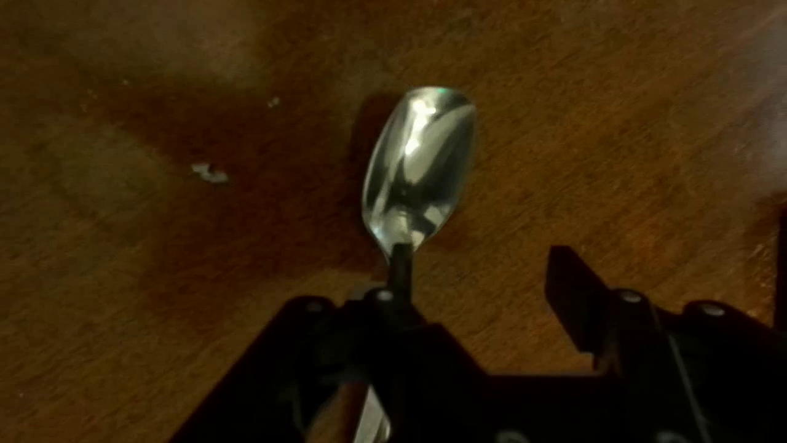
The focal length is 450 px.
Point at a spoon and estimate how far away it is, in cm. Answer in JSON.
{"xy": [425, 160], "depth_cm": 16.9}
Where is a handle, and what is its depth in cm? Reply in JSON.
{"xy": [370, 422], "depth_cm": 18.9}
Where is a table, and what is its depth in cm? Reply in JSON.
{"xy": [584, 154], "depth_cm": 20.5}
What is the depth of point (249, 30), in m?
0.14
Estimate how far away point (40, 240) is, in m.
0.13
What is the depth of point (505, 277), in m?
0.20
